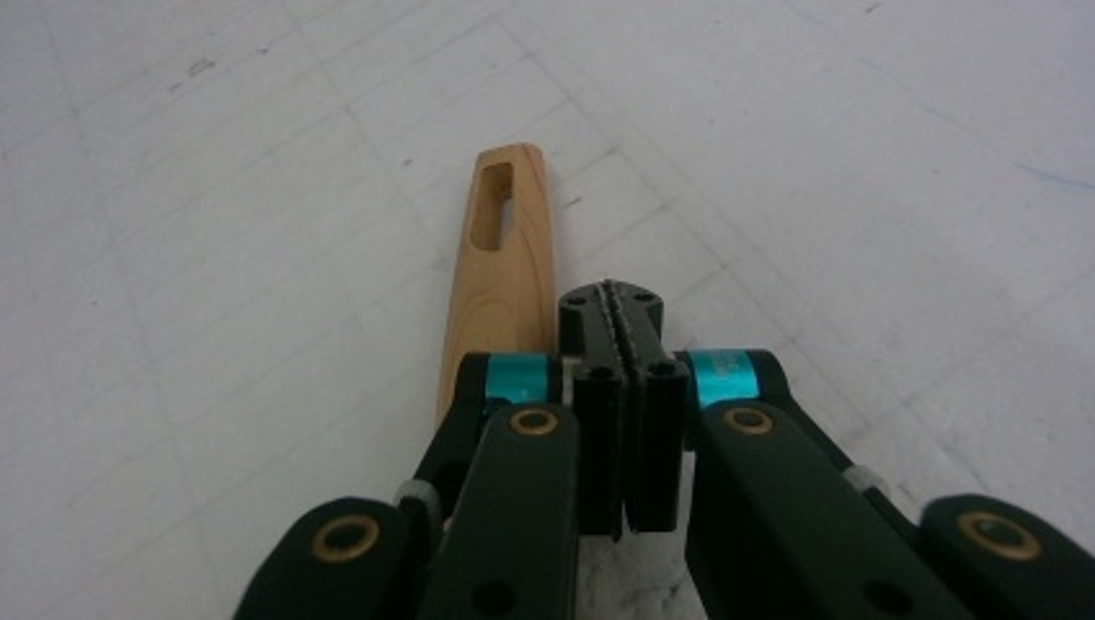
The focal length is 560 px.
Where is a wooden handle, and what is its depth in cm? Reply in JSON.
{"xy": [504, 280], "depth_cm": 9.8}
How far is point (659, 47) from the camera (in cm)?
14.2
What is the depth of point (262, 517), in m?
0.11
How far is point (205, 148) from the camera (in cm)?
15.2
